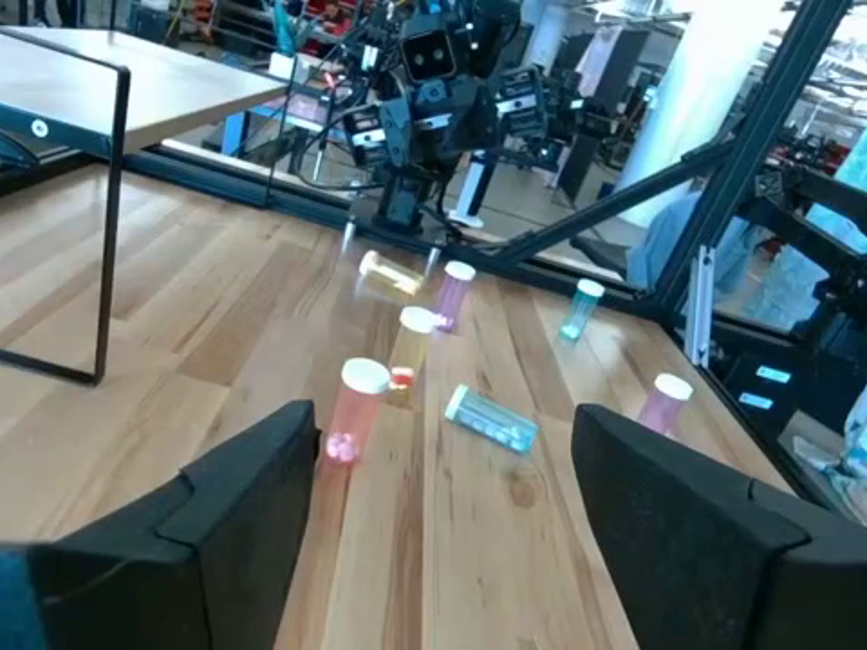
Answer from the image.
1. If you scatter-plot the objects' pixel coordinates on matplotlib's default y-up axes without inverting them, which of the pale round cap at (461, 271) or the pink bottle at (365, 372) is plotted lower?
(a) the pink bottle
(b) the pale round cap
b
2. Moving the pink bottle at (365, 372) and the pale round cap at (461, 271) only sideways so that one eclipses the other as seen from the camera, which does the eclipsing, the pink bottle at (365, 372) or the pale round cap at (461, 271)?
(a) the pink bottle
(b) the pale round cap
a
